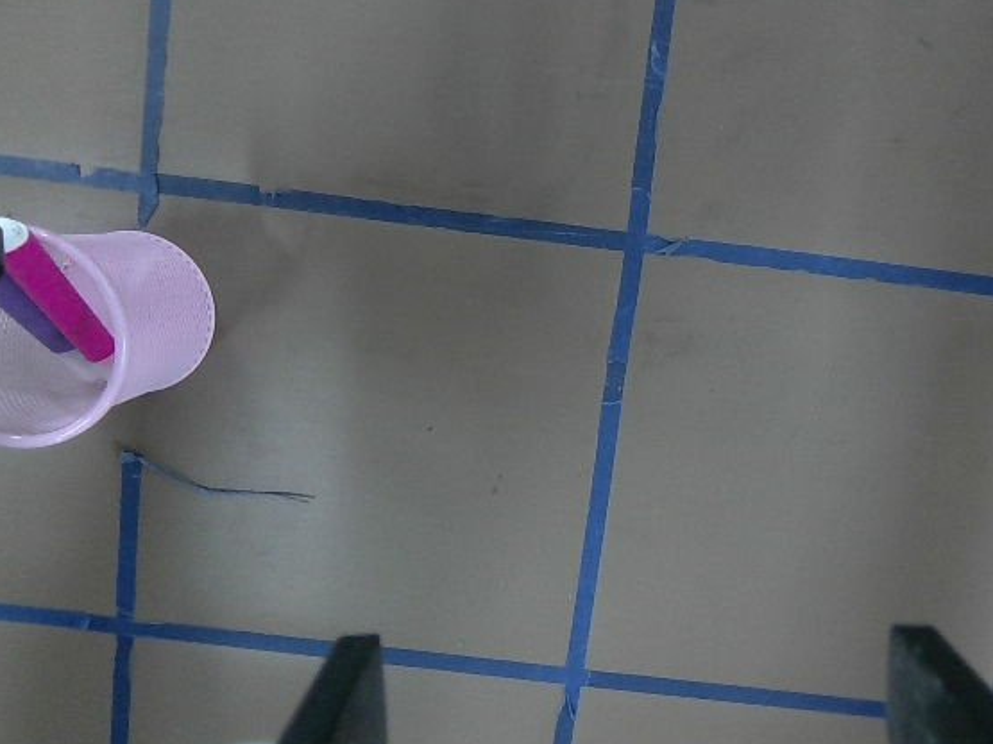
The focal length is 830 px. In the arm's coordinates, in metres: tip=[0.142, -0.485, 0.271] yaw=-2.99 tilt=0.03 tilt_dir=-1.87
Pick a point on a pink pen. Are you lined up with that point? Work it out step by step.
Pink pen: at (31, 267)
Spot straight below the gripper: (587, 412)
Error right in the picture ≈ -0.212 m
Error up in the picture ≈ 0.081 m
Picture right, in the arm's axes = (cos(yaw), sin(yaw)) = (cos(-2.99), sin(-2.99)) = (-0.989, -0.151)
Picture up, in the arm's axes = (-sin(yaw), cos(yaw)) = (0.151, -0.989)
Move = error right · picture right + error up · picture up = -0.212 · (-0.989, -0.151) + 0.081 · (0.151, -0.989) = (0.222, -0.048) m
New position = tip + move = (0.142, -0.485) + (0.222, -0.048) = (0.364, -0.533) m
Length of the move = √(0.222² + (-0.048)²) = 0.227 m
Lined up (within 0.02 m)? 0.227 ≥ 0.02, so no
